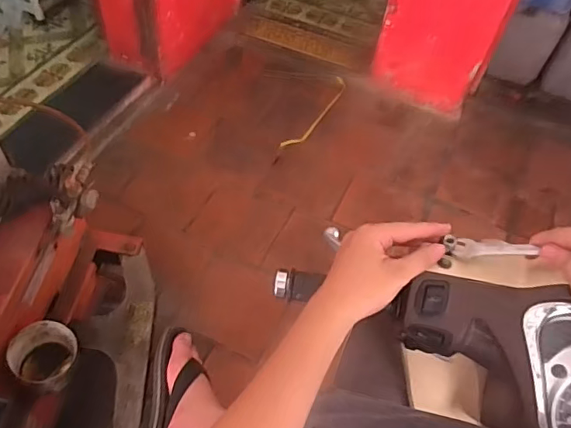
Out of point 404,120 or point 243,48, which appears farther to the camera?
point 243,48

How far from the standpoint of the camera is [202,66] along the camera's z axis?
2.210 metres

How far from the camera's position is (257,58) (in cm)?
227.0

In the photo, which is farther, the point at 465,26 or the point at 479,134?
the point at 479,134

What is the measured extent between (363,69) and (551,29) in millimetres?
789

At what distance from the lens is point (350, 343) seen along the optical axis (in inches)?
33.72

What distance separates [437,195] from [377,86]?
0.612 metres

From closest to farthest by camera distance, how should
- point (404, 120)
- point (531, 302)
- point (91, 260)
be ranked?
point (531, 302)
point (91, 260)
point (404, 120)

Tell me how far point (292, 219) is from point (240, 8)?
126.5 cm

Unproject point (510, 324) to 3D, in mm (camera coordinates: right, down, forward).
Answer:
(208, 102, 470)

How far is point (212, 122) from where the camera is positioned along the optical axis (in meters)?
2.045

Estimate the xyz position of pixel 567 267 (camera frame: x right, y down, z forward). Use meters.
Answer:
(0.253, 0.048, 0.457)

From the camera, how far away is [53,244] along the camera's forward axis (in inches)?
43.39

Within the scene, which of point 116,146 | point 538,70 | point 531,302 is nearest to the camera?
point 531,302

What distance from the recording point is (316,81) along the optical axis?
226.8 centimetres

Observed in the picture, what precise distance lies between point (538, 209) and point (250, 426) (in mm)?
1951

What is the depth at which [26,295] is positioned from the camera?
102.8 cm

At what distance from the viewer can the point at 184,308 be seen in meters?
1.613

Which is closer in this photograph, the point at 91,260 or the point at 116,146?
the point at 91,260

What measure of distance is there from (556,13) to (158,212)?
1.790m

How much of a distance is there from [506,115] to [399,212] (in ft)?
2.584

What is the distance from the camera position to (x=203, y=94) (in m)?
2.125

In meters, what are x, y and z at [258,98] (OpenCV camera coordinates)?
(-0.115, -0.490, 2.114)
